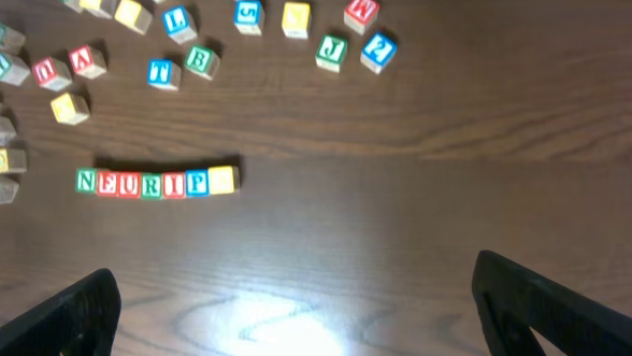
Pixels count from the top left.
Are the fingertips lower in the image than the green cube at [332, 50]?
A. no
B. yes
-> B
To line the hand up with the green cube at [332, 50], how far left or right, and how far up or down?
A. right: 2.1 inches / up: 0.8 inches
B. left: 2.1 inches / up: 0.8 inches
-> A
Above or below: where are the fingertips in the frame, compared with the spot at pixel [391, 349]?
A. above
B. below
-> A
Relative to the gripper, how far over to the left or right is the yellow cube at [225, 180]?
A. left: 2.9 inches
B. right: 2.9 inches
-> A
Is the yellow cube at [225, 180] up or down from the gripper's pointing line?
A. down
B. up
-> A
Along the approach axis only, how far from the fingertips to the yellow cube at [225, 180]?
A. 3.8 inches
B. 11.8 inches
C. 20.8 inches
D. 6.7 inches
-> B
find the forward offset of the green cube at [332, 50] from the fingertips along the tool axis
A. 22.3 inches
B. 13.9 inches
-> B
